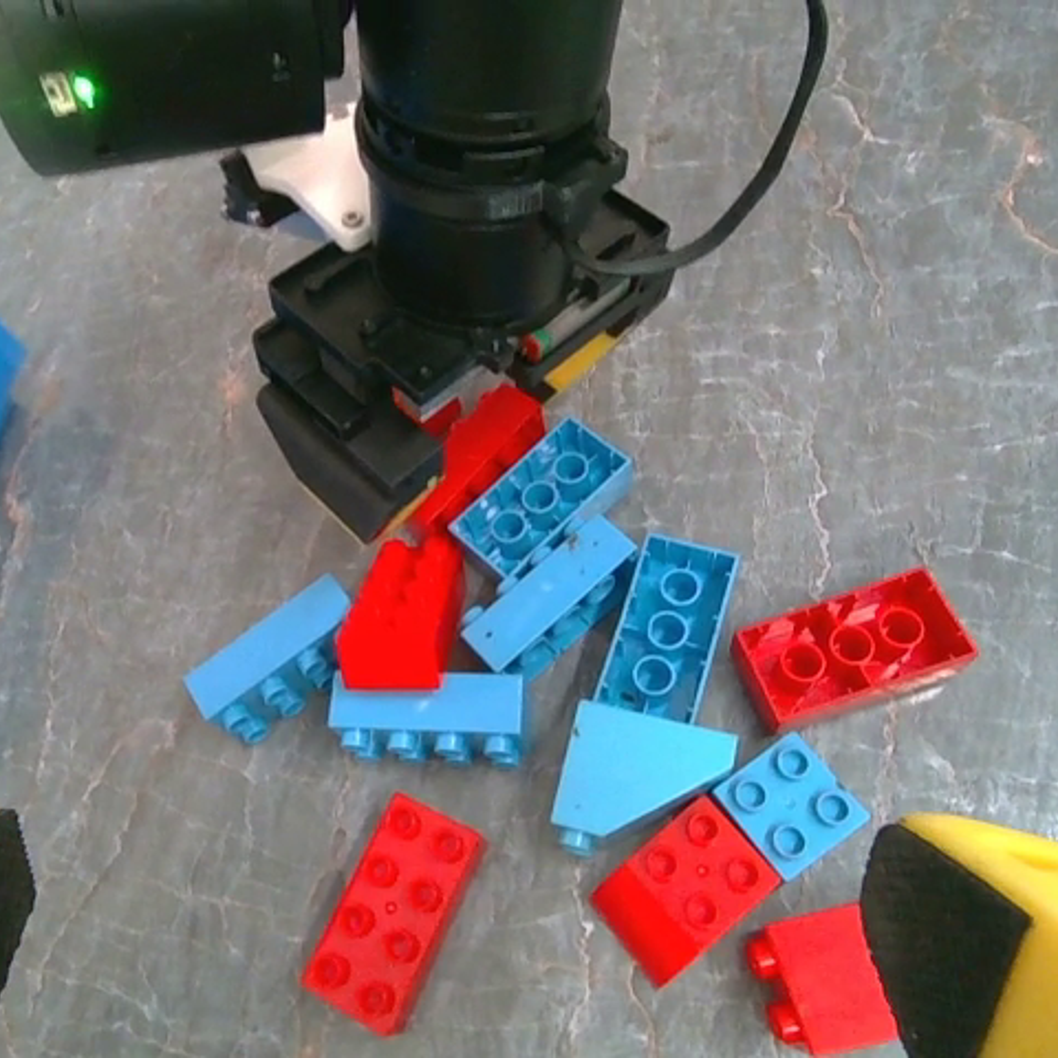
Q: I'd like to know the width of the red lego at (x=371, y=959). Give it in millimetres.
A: ~34 mm
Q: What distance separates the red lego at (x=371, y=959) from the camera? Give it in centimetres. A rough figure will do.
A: ~26 cm
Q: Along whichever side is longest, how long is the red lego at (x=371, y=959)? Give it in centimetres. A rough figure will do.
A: ~6 cm
